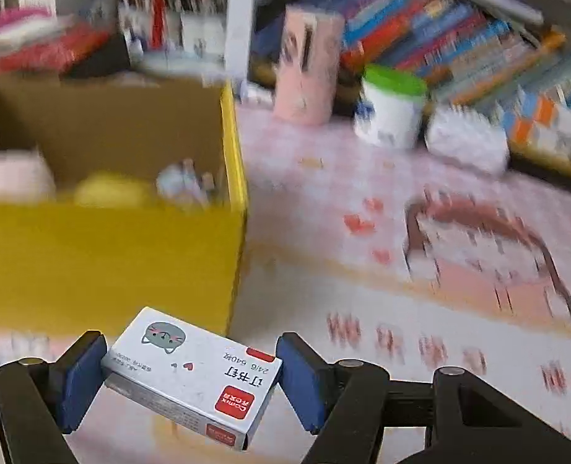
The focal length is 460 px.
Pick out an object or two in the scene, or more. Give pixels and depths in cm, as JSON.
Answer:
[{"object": "open yellow cardboard box", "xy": [82, 248], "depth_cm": 24.0}, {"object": "small white printed staple box", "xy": [193, 372], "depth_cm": 12.6}, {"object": "pink checked tablecloth", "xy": [329, 192], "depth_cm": 50.5}, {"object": "bench", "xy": [391, 267], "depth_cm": 41.8}]

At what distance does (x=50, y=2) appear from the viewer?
0.769 metres

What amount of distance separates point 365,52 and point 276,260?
47.9 cm

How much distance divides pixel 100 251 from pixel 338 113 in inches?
21.12

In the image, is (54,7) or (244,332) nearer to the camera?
(244,332)

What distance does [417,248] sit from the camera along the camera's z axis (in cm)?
45.0

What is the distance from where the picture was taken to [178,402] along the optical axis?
11.7 centimetres

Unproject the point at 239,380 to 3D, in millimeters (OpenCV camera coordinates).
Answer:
(-12, 42, 127)

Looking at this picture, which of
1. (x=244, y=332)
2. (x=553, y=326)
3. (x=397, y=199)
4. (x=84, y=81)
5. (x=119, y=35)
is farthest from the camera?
(x=119, y=35)

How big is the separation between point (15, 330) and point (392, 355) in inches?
10.71

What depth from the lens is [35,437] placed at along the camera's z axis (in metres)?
0.060

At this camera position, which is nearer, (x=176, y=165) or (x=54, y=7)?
(x=176, y=165)

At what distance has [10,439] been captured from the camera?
58 millimetres

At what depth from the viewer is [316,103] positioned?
0.626m

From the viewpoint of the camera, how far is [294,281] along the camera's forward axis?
37.7 cm

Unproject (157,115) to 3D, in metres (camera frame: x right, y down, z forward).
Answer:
(-0.117, -0.110, 0.412)

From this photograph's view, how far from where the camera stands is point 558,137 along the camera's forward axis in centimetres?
65.7

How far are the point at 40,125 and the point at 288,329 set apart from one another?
0.301 metres
